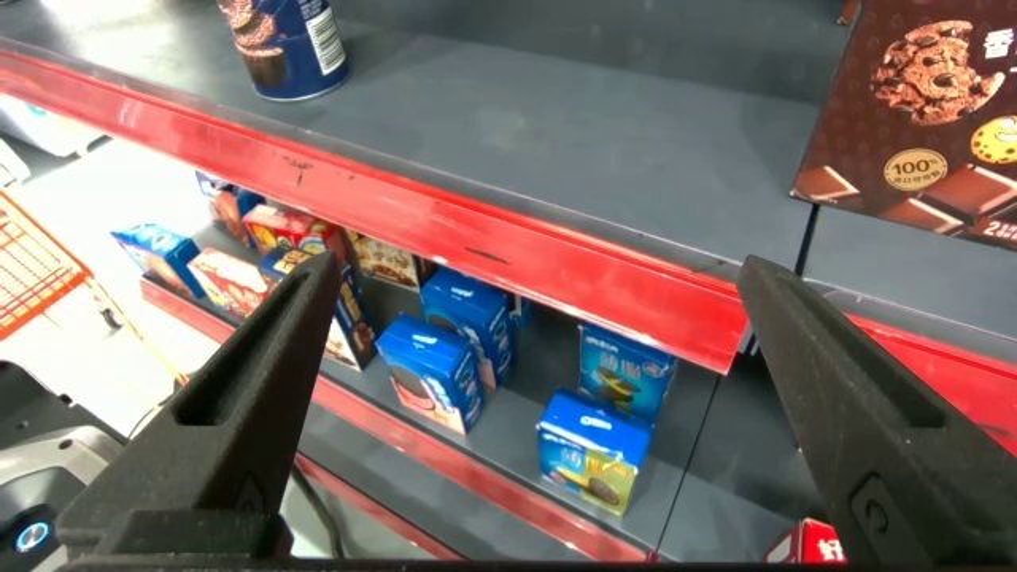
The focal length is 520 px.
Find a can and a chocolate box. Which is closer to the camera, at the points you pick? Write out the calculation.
Can: pixel (288, 40), depth ≈ 32.0 cm
Chocolate box: pixel (595, 439), depth ≈ 48.7 cm
Depths: 32.0 < 48.7
Closer: can
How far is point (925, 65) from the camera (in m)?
0.182
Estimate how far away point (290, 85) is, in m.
0.342
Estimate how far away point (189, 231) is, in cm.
85.6
